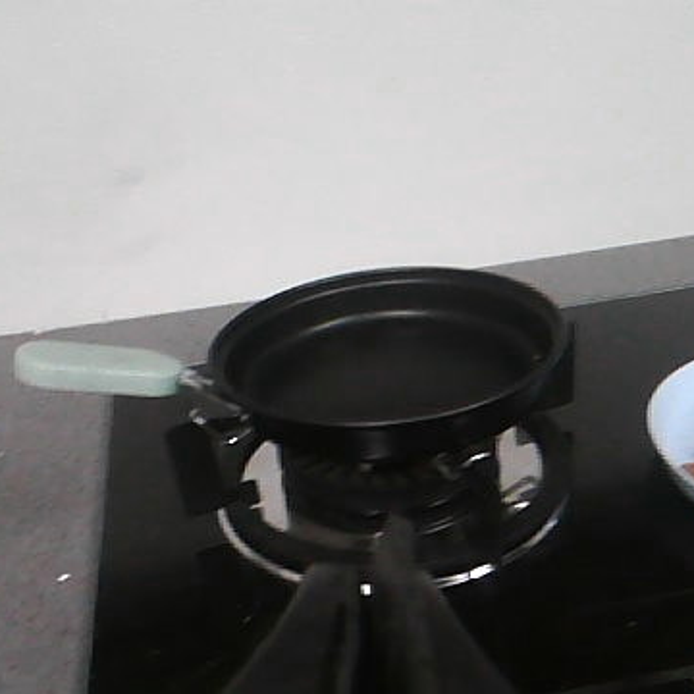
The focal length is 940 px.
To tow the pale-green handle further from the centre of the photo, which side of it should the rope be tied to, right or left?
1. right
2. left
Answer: 2. left
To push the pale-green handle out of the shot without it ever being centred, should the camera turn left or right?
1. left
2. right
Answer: 2. right
